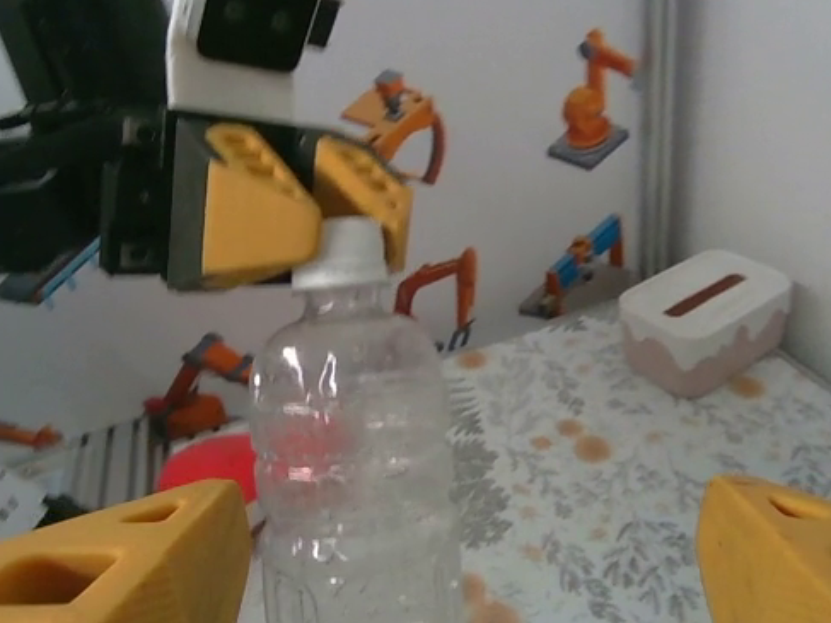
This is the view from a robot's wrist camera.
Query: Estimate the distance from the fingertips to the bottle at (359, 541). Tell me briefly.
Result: approx 4.6 in
